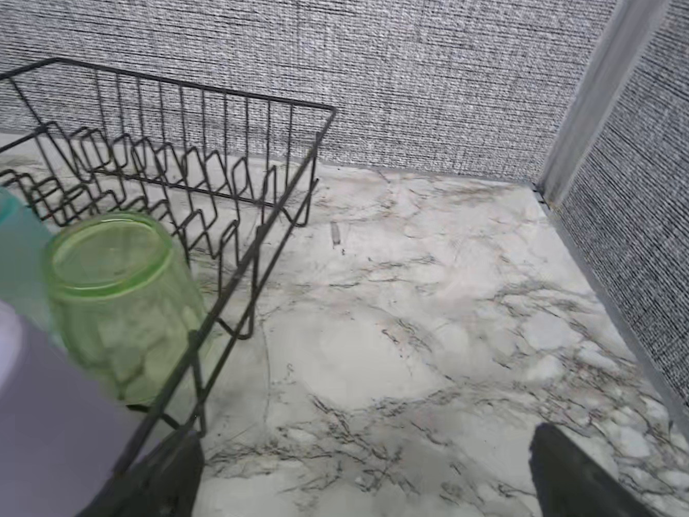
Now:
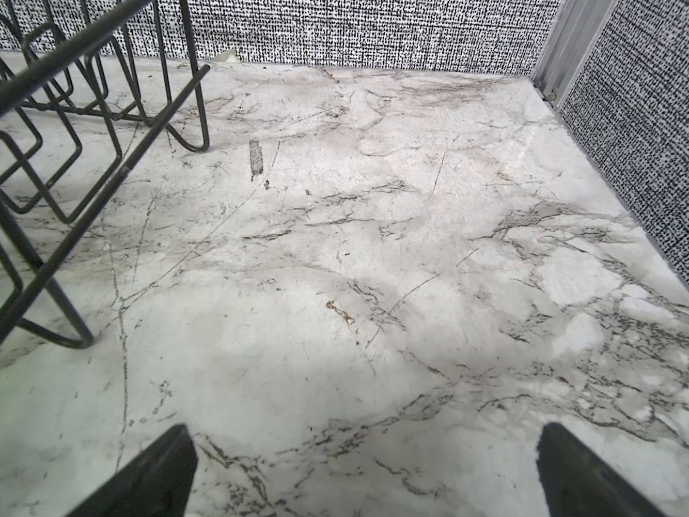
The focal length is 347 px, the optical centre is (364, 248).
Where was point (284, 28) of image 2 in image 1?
[353, 141]
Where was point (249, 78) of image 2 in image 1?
[328, 176]
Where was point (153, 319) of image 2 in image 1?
[280, 328]
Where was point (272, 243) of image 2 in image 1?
[347, 290]
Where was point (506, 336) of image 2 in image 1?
[497, 363]
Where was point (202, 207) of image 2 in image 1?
[303, 263]
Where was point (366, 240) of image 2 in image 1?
[407, 294]
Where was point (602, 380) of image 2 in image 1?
[558, 397]
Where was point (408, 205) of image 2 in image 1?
[436, 273]
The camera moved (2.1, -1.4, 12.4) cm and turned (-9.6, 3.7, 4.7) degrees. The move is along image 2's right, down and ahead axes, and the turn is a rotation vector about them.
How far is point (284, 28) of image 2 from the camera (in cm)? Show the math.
In image 1: (353, 141)
Lens distortion: small, but non-square pixels can throw off triangulation
Depth ≈ 38.2 cm
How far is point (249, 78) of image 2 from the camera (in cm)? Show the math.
In image 1: (328, 176)
Lens distortion: small, but non-square pixels can throw off triangulation
Depth ≈ 33.9 cm
